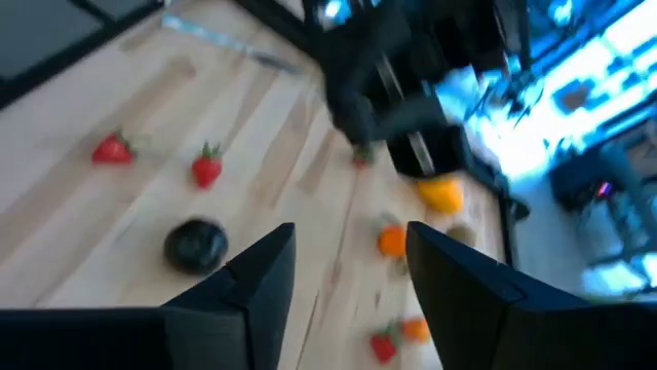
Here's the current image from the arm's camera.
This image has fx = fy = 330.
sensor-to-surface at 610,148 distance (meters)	2.99
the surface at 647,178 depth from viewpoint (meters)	2.79
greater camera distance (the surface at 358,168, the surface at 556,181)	surface at 556,181
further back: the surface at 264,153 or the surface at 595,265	surface at 595,265
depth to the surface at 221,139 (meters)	0.43
